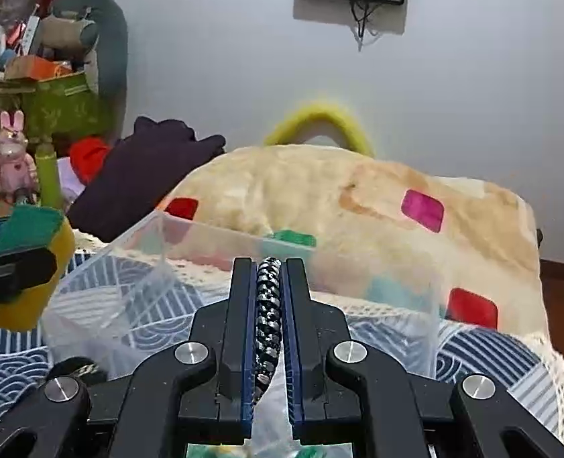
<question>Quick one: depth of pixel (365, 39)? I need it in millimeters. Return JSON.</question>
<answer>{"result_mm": 1352}</answer>
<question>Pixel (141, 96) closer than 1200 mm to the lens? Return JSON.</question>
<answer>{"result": false}</answer>
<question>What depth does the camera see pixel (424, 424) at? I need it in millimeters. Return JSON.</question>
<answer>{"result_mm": 69}</answer>
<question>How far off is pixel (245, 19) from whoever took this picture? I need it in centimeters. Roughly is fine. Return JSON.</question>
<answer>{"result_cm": 144}</answer>
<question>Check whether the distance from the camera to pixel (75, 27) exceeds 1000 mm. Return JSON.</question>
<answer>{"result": true}</answer>
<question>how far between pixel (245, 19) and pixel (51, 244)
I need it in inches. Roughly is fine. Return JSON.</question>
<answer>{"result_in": 59}</answer>
